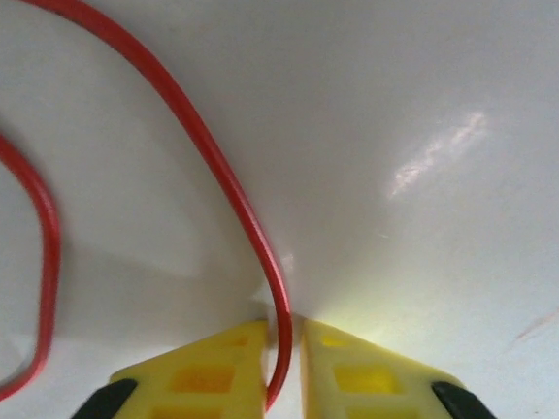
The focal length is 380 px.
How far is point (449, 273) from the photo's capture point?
0.269ft

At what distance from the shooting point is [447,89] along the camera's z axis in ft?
0.20

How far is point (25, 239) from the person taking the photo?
7.6 cm

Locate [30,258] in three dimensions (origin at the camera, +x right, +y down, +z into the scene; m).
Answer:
(-0.052, 0.010, 0.079)

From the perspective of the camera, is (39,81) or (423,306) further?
(423,306)

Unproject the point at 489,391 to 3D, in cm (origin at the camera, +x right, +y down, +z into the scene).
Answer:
(5.8, 5.1, 10.6)

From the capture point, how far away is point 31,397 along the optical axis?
106mm

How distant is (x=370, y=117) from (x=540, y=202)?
0.04m

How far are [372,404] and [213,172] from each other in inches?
1.81

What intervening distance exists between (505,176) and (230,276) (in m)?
0.06

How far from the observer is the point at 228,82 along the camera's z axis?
0.197ft

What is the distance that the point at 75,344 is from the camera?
9.4 cm

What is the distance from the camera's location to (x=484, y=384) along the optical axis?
0.342 feet

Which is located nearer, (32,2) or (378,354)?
(32,2)

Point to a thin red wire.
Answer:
(214, 162)

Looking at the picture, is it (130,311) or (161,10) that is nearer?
(161,10)

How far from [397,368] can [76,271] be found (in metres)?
0.07

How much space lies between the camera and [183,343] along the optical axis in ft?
0.31
